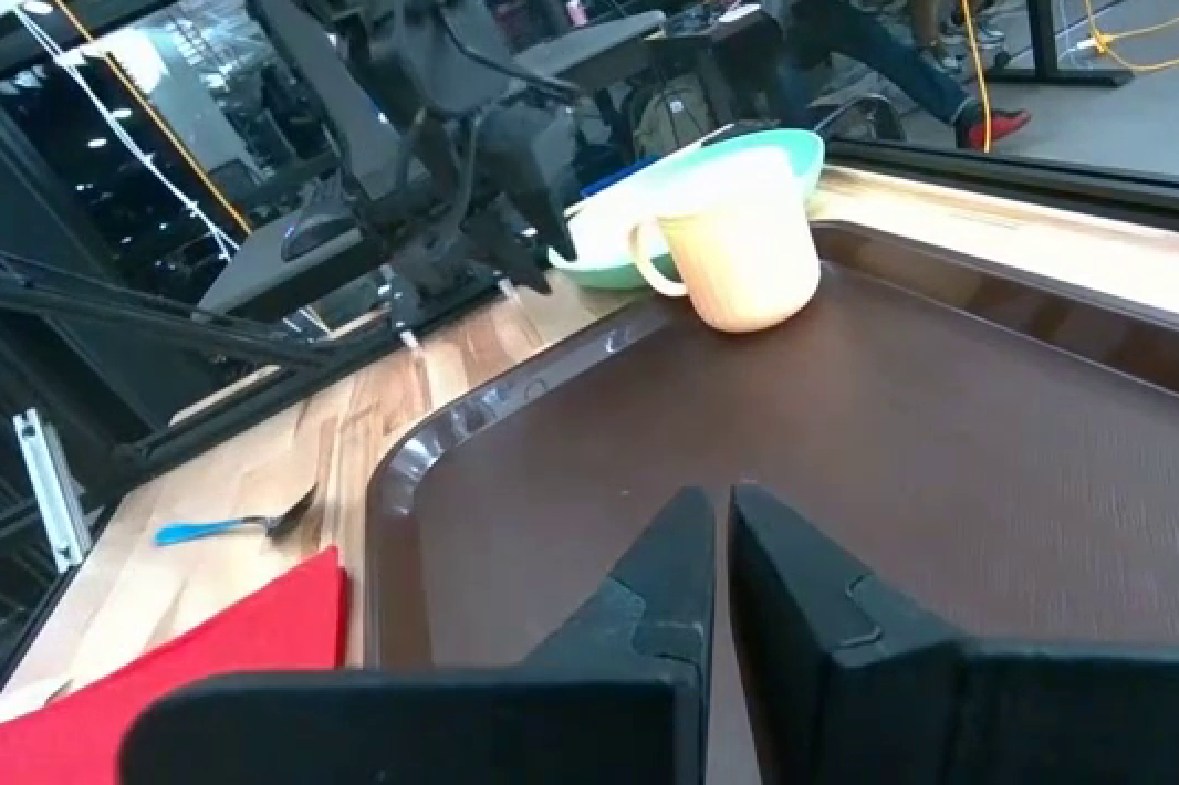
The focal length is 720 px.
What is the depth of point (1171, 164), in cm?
213.1
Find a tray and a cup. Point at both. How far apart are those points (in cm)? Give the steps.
Tray: at (1058, 449), depth ≈ 28.6 cm
Cup: at (728, 211), depth ≈ 40.6 cm
Gap in the image plane ≈ 17.2 cm
Depth gap = 40.6 - 28.6 = 12.0 cm
Distance = sqrt(gap in the image plane^2 + depth gap^2) = sqrt(17.2^2 + 12.0^2) = 21.0 cm
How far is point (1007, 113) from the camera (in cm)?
290.5
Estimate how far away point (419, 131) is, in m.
0.462
